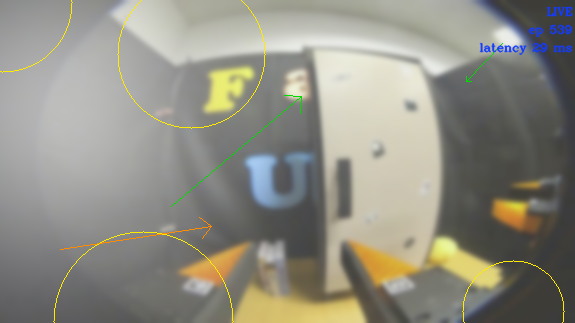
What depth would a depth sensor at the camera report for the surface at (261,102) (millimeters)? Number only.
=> 896
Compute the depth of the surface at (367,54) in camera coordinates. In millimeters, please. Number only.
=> 385
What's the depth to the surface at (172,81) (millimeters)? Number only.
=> 849
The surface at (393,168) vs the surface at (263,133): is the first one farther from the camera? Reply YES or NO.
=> NO
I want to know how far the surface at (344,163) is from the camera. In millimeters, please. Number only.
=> 375
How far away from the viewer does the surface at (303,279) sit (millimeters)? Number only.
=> 633
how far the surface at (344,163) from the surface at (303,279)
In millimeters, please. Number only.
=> 658
